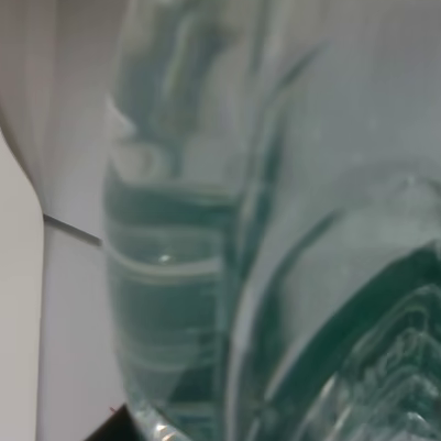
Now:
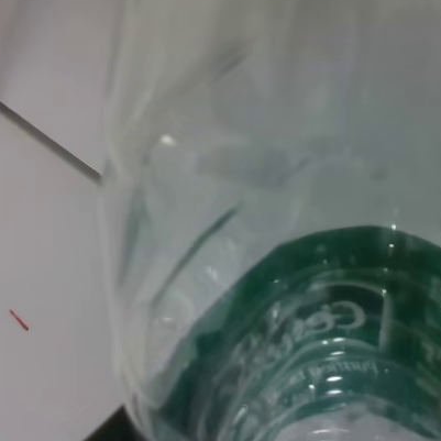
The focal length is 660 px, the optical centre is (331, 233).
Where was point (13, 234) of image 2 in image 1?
[90, 329]
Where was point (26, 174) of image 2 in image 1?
[88, 271]
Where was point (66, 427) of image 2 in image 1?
out of view
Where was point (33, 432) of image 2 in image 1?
out of view
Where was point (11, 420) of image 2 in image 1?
out of view
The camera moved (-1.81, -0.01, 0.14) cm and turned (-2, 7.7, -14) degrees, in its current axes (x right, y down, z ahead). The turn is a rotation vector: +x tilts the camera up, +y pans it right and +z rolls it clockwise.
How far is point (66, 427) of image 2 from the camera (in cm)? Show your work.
In image 1: out of view, so can't triangulate
Depth: about 28.5 cm
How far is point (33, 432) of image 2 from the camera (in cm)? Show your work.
In image 1: out of view, so can't triangulate
Depth: about 29.1 cm
